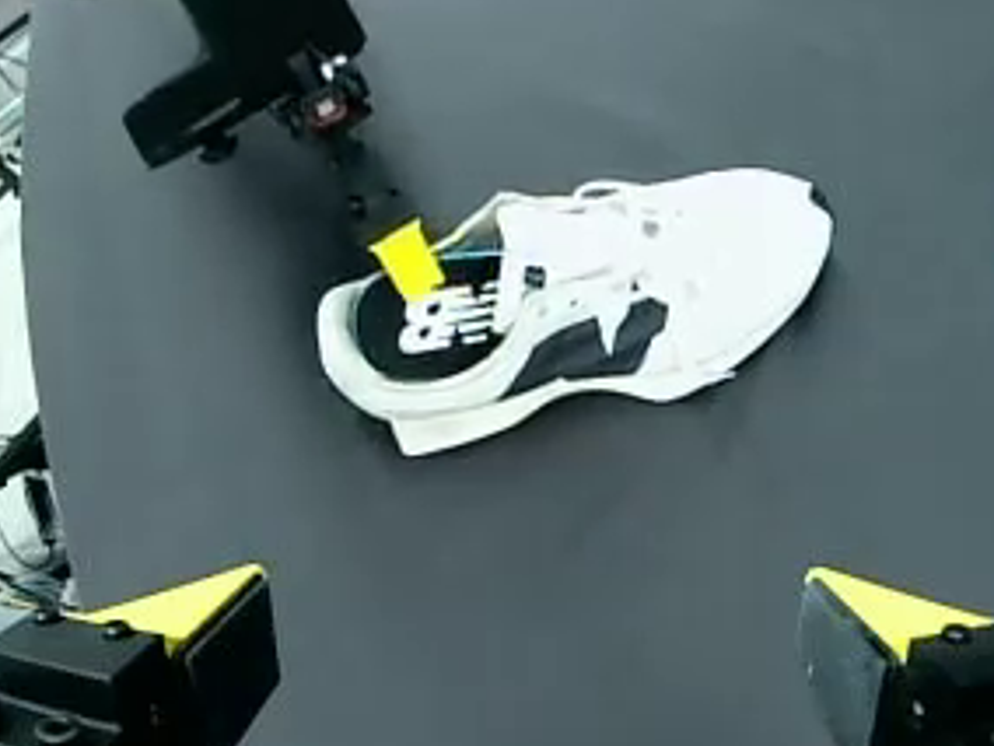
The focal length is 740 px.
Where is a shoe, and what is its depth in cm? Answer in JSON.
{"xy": [593, 299], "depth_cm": 35.9}
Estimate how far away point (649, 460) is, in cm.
40.6
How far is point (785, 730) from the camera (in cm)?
33.7
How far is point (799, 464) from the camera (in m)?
0.39
